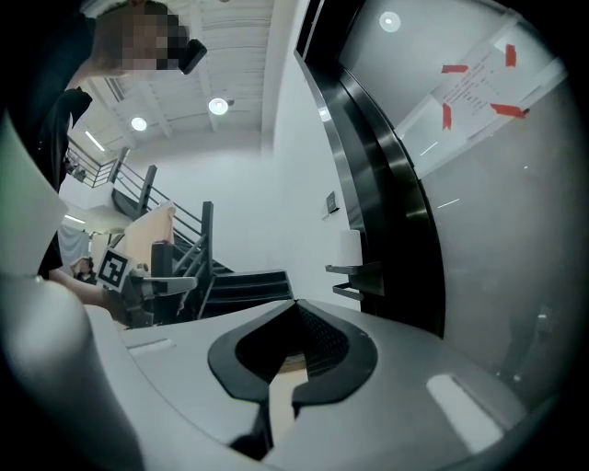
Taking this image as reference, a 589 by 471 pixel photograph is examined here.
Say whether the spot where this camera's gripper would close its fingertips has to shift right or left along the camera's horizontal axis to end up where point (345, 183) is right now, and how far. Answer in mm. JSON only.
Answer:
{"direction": "right", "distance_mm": 188}

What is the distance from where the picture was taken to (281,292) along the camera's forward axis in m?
2.008

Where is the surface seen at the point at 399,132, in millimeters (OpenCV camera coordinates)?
(418, -399, 405)

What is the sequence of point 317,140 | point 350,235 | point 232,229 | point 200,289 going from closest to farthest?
point 350,235
point 317,140
point 200,289
point 232,229

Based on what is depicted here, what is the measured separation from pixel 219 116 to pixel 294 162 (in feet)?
15.653

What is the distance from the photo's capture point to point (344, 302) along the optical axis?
59.5 cm

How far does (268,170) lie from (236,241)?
229.4cm

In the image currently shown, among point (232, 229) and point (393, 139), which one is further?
point (232, 229)

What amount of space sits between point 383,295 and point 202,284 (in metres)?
2.233

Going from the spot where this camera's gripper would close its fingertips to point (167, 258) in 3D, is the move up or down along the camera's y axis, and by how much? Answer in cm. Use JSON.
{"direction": "down", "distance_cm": 19.7}

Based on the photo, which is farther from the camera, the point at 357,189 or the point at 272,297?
the point at 272,297

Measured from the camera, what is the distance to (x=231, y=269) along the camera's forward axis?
129.19 inches

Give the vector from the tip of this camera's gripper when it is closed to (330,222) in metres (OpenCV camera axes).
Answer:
(0.191, -0.102, 0.598)

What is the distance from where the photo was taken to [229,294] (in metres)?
1.836

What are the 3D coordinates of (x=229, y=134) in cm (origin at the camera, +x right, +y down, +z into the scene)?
(-233.1, -344.5, 408.9)

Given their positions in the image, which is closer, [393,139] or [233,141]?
[393,139]

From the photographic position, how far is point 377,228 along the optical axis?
399mm

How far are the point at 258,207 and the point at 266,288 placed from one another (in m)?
2.374

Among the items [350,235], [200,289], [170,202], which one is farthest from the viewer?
[200,289]

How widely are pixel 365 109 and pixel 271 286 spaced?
7.236ft

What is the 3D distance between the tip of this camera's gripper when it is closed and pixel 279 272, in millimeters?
2313

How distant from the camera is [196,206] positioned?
3.353 meters

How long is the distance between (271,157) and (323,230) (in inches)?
163.56

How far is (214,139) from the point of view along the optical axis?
393.2cm

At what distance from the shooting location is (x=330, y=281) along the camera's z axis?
2.395 ft

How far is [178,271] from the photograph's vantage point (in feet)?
3.803

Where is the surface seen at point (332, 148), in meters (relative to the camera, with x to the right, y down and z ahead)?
(0.158, -0.351, 0.527)
